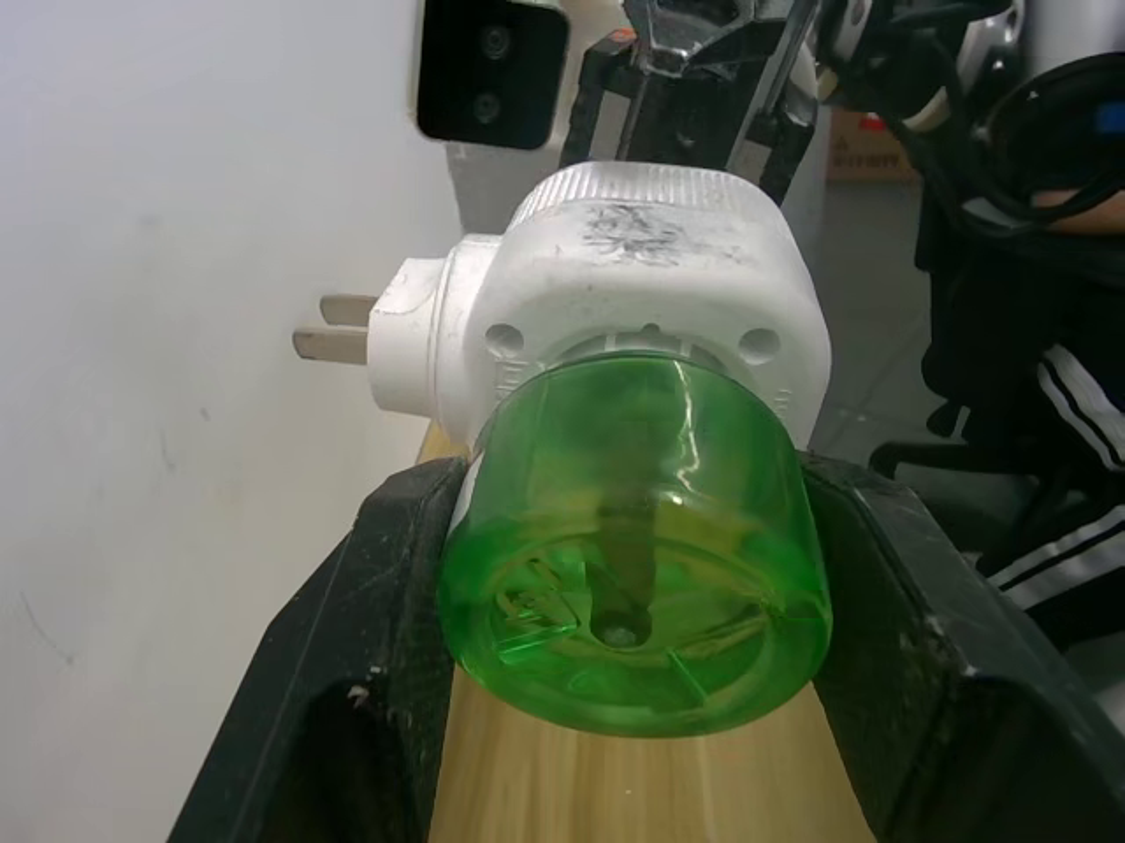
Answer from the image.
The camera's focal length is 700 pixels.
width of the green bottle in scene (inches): 1.5
